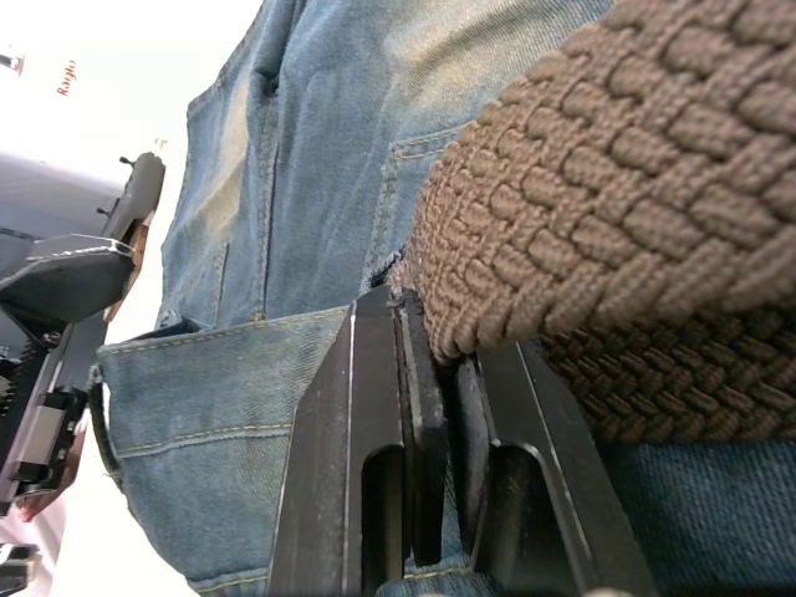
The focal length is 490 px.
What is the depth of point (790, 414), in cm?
6.9
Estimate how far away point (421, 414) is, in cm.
6.0
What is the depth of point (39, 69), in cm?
64.1
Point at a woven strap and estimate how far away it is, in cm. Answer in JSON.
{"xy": [531, 249], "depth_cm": 5.9}
